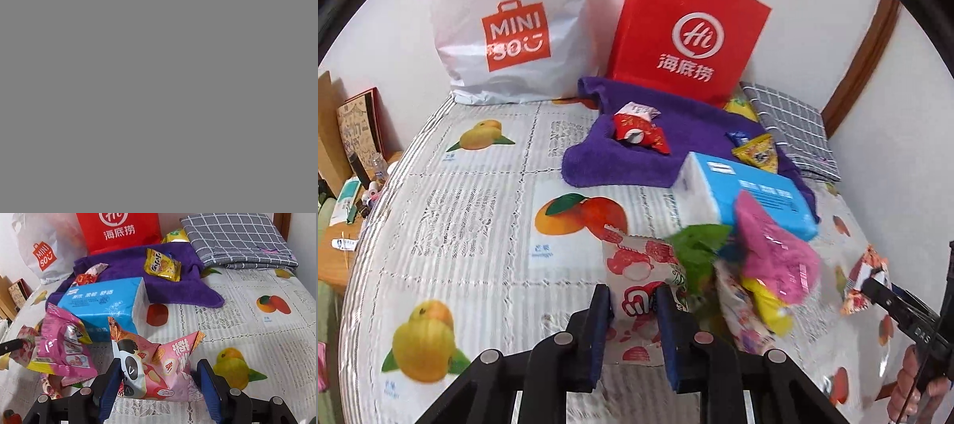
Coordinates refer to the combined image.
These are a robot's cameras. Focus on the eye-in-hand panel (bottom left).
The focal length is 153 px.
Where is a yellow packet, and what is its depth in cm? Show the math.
Location: (162, 265)
Opposite edges: (145, 260), (181, 271)
Apparent span = sqrt((181 - 145)^2 + (271 - 260)^2) = 38 px
Physical span ≈ 7.9 cm
Depth = focal length * physical span / apparent span = 153 * 7.9 / 38 = 31.8 cm
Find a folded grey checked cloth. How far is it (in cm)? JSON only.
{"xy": [237, 238], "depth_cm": 35.4}
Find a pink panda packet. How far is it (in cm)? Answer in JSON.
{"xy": [158, 364], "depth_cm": 10.7}
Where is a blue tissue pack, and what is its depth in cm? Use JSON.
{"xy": [103, 302], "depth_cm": 20.1}
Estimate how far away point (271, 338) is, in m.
0.189
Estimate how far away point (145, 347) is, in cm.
11.4
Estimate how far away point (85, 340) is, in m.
0.186
